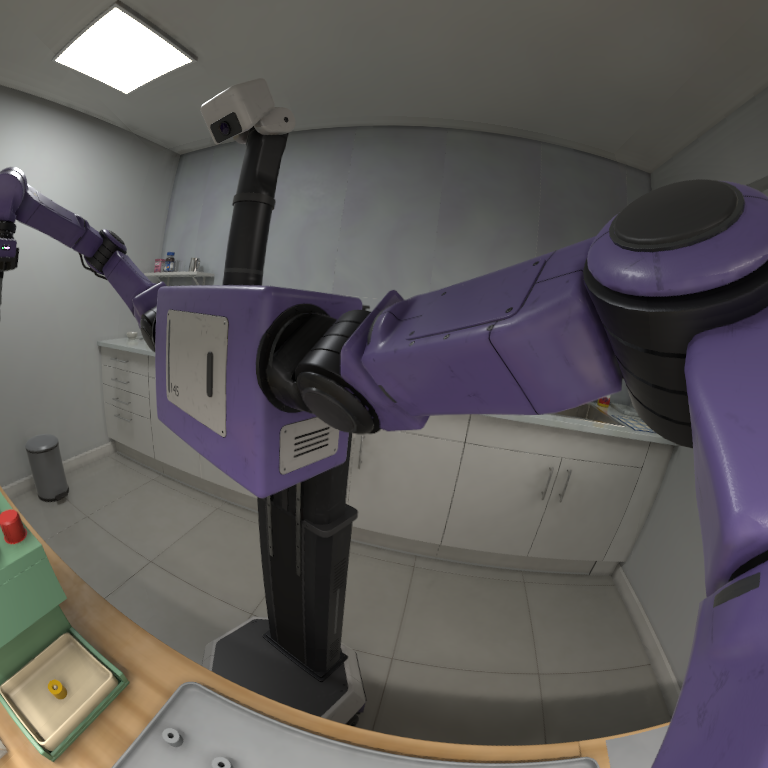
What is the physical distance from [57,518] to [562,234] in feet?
11.217

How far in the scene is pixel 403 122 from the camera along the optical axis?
1.715 meters

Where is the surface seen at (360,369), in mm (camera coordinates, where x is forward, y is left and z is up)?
(250, 17, 11)

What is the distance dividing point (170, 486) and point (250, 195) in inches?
85.25

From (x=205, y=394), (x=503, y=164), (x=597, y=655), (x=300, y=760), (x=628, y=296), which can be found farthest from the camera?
(x=503, y=164)

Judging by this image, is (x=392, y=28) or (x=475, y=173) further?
(x=475, y=173)

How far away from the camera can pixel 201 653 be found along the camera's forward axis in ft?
2.821

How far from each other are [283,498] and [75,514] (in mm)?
1820

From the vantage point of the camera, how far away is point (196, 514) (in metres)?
1.702

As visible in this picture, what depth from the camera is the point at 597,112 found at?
1.113 meters

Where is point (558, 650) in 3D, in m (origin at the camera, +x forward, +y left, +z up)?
(1.018, -0.754, -1.152)

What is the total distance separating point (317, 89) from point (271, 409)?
197.7cm

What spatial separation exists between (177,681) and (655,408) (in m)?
0.526

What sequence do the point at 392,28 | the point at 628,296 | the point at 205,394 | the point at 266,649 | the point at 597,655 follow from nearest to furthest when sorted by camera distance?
the point at 628,296, the point at 205,394, the point at 266,649, the point at 392,28, the point at 597,655

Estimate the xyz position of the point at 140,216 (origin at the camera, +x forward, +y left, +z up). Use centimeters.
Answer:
(195.0, 189.1, 130.1)

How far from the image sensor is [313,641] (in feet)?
2.233

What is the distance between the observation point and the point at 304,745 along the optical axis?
0.210m

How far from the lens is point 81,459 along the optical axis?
1762mm

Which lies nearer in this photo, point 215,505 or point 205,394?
point 205,394

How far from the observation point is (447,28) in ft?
2.709

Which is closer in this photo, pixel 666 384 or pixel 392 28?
pixel 666 384

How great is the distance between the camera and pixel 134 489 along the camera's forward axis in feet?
5.735

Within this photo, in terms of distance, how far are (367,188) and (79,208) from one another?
1.976 metres
